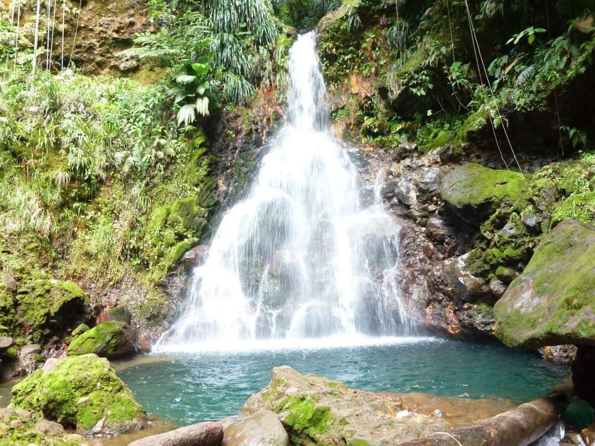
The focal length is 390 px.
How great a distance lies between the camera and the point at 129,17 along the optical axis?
14645mm

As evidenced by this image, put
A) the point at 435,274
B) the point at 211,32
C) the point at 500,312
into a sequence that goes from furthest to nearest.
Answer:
the point at 211,32 → the point at 435,274 → the point at 500,312

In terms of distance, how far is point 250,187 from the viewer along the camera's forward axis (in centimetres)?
1124

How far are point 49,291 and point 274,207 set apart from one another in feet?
17.9

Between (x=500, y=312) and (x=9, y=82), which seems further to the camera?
(x=9, y=82)

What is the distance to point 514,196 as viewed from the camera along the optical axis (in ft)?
23.5

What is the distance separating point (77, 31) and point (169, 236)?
9554 mm

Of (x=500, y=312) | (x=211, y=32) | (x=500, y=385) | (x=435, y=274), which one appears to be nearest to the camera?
(x=500, y=312)

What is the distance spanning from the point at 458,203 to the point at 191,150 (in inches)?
303

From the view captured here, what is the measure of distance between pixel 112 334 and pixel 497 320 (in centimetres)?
607

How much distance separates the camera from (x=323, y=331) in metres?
8.26

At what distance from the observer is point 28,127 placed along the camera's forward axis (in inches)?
394

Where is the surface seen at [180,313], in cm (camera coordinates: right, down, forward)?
(-264, 205, 883)

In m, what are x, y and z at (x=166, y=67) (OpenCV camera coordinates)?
(-4.63, -5.47, 13.76)

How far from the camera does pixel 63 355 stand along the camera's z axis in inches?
267

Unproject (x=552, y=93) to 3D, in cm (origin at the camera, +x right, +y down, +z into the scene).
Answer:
(483, -247, 760)

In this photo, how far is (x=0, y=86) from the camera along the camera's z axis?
10.4m

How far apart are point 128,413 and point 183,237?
6377 millimetres

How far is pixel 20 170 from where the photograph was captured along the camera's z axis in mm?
9543

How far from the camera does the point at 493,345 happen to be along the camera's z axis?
7.16 meters

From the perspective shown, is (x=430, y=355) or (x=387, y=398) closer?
(x=387, y=398)

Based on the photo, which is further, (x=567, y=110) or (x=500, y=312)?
(x=567, y=110)

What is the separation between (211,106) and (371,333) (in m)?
8.34
